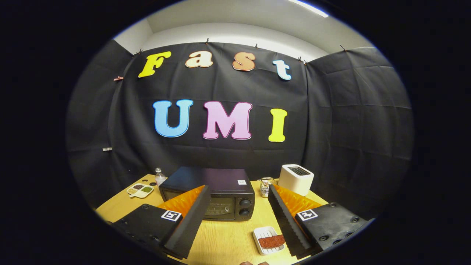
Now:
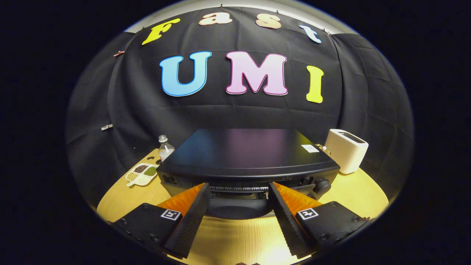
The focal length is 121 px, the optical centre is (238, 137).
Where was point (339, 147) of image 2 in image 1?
[286, 179]
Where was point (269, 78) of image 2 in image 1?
[236, 126]
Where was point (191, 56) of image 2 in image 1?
[177, 102]
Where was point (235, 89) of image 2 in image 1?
[210, 135]
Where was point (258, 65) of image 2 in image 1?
[228, 114]
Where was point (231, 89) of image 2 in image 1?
[207, 135]
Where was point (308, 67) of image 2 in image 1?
[272, 110]
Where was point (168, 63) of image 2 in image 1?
[159, 105]
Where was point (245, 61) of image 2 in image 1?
[218, 111]
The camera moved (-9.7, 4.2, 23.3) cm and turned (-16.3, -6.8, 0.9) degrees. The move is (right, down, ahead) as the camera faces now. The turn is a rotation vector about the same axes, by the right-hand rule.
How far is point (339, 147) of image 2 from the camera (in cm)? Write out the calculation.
Same point in image 1: (286, 179)
Lens distortion: too large to triangulate
Estimated depth ~ 39.8 cm
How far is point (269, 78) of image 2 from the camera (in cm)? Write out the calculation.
Same point in image 1: (236, 126)
Lens distortion: too large to triangulate
Estimated depth ~ 62.1 cm
